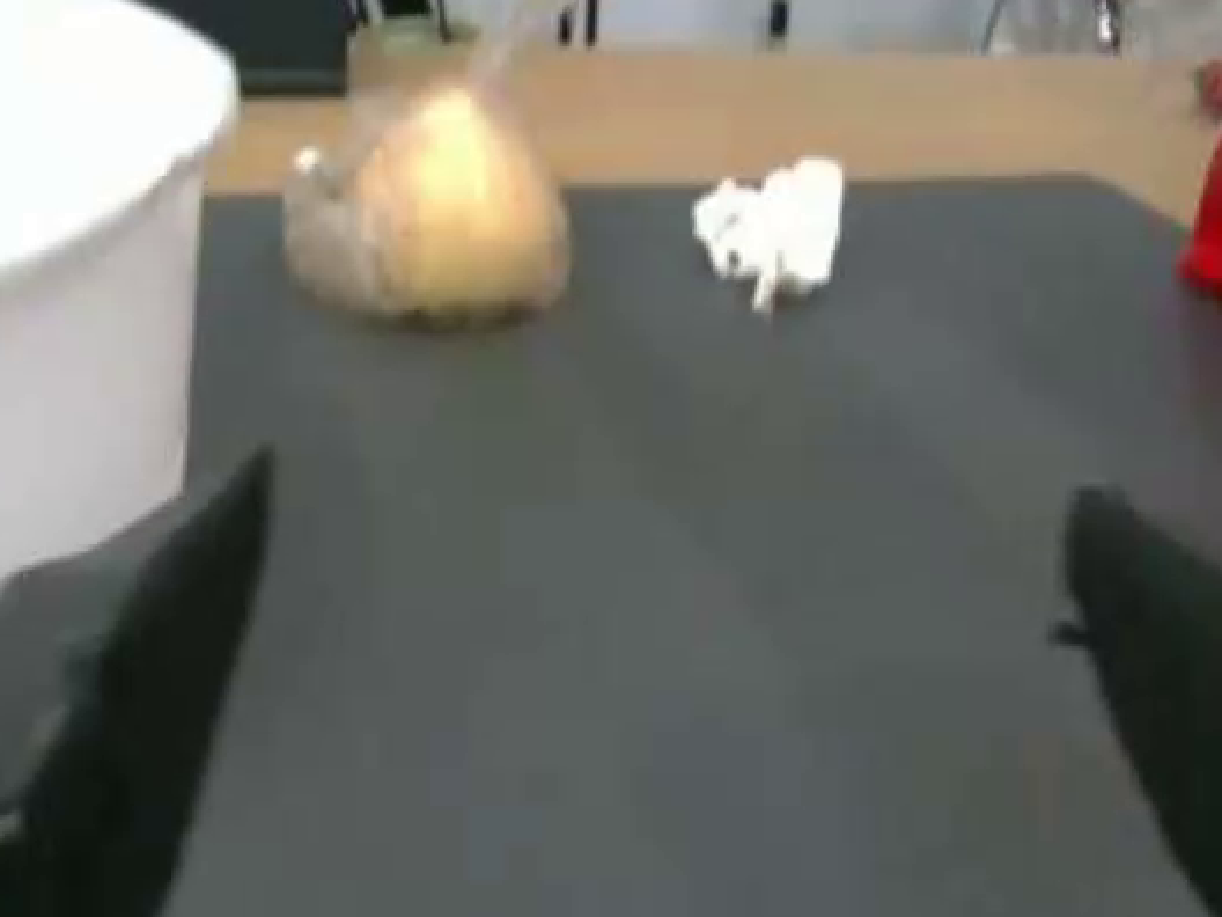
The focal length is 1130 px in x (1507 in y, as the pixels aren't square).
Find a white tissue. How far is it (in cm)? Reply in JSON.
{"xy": [776, 235], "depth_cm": 44.1}
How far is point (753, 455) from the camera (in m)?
0.353
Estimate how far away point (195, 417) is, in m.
0.355
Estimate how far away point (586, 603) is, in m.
0.289
